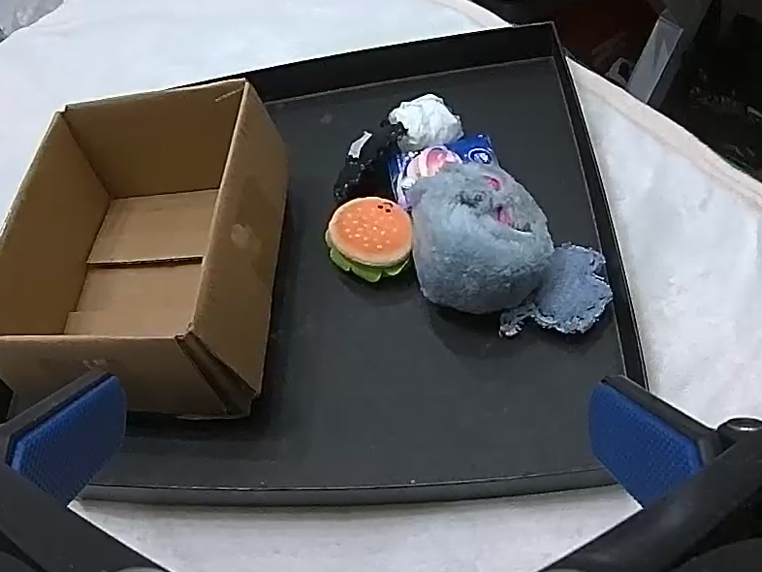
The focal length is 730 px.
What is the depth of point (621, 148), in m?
0.454
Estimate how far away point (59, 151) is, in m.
0.464
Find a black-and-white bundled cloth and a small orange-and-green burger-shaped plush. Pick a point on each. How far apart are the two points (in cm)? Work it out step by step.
Black-and-white bundled cloth: at (360, 167), depth ≈ 47.0 cm
Small orange-and-green burger-shaped plush: at (370, 236), depth ≈ 42.7 cm
Difference across the image ≈ 4.3 cm
Depth difference = 47.0 - 42.7 = 4.3 cm
Distance = sqrt(difference across the image^2 + depth difference^2) = sqrt(4.3^2 + 4.3^2) = 6.1 cm
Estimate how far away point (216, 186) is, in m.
0.506
